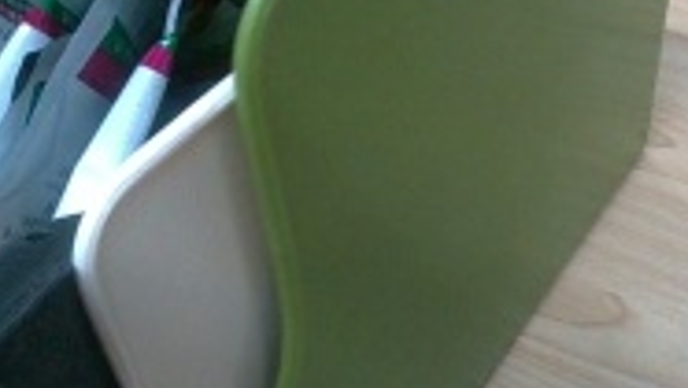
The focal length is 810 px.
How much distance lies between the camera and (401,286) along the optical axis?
0.132 meters

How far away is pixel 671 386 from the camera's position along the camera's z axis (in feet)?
0.592

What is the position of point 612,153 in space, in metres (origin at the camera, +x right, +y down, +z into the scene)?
(0.069, -0.010, 0.205)

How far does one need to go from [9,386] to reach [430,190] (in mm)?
77

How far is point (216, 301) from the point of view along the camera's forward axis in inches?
3.56

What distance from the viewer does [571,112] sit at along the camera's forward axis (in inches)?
6.68

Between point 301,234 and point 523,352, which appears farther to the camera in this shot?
point 523,352

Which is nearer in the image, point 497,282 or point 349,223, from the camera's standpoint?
point 349,223

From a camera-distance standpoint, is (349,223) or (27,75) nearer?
(349,223)

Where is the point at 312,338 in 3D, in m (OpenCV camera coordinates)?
(-0.004, 0.019, 0.108)

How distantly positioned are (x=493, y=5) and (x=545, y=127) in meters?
0.043

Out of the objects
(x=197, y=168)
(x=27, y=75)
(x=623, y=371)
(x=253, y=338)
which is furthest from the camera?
(x=623, y=371)

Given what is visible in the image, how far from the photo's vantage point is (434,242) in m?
0.136

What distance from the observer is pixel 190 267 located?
0.281ft

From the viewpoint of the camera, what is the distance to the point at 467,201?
0.142 m

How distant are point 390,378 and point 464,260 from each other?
0.026 metres

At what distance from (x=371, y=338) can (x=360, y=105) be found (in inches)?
1.73

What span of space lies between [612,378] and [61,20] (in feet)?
0.468

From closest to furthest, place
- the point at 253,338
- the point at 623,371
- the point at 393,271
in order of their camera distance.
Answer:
the point at 253,338, the point at 393,271, the point at 623,371

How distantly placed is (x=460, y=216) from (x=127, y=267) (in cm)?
7.4

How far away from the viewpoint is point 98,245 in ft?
0.247

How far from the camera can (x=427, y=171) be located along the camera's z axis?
0.124m

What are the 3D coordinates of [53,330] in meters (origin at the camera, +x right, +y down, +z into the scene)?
(-0.026, 0.012, 0.073)
